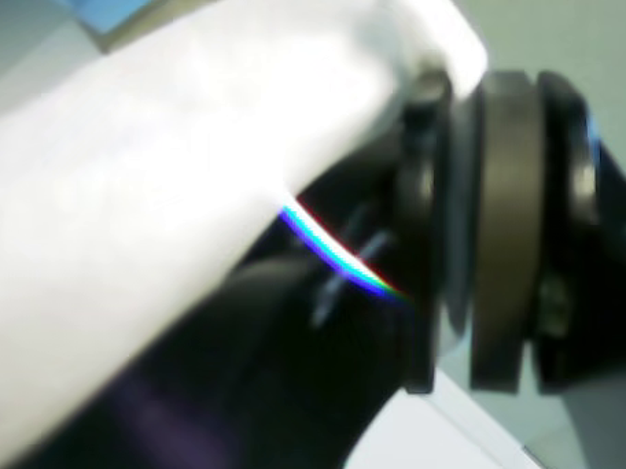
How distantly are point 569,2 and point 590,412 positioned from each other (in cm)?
55.4

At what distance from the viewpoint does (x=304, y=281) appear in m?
0.082

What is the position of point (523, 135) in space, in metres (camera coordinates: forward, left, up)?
(0.096, -0.028, 0.013)

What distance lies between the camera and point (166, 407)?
68mm

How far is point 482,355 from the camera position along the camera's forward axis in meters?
0.103

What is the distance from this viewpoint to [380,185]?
0.315 ft

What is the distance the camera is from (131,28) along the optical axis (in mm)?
678

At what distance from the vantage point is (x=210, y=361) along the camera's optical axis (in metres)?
0.072

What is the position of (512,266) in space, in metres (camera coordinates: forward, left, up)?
(0.096, -0.026, -0.004)

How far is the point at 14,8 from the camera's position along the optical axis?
2.035 feet

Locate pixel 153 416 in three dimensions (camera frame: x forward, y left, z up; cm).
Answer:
(6.7, 1.2, -1.4)

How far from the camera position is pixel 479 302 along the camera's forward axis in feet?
0.326

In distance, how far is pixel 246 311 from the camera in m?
0.078
